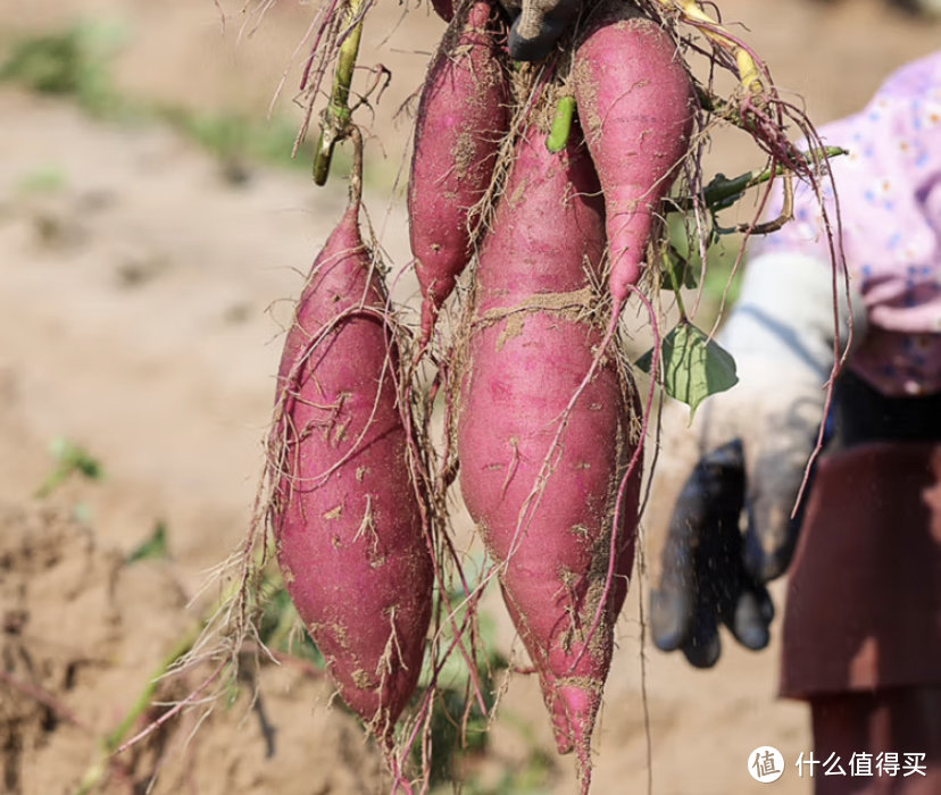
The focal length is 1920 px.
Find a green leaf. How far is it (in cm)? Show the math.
Position in the image: (692, 366)
Opposite edges: (650, 350), (731, 387)
Span in the image = sqrt((731 - 650)^2 + (387 - 350)^2) = 89 px
Real span: about 3.5 cm
Depth = focal length * real span / span in the image = 1920 * 3.5 / 89 = 75.5 cm
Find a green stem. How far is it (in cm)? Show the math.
Position in the image: (741, 183)
Opposite edges: (668, 210), (843, 149)
Span in the image = sqrt((843 - 668)^2 + (210 - 149)^2) = 185 px
Real span: about 7.4 cm
Depth = focal length * real span / span in the image = 1920 * 7.4 / 185 = 76.8 cm
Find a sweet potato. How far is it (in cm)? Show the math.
Position in the image: (549, 433)
Opposite edges: (531, 128), (585, 769)
Span in the image = sqrt((585 - 531)^2 + (769 - 128)^2) = 643 px
Real span: about 25.3 cm
Depth = focal length * real span / span in the image = 1920 * 25.3 / 643 = 75.5 cm
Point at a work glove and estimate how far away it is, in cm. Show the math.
Position in the image: (746, 461)
Opposite edges: (688, 659), (804, 257)
Span in the image = sqrt((804 - 688)^2 + (659 - 257)^2) = 418 px
Real span: about 21.6 cm
Depth = focal length * real span / span in the image = 1920 * 21.6 / 418 = 99.2 cm
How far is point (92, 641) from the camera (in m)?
1.09
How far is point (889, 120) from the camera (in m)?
1.04
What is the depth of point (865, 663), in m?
1.06
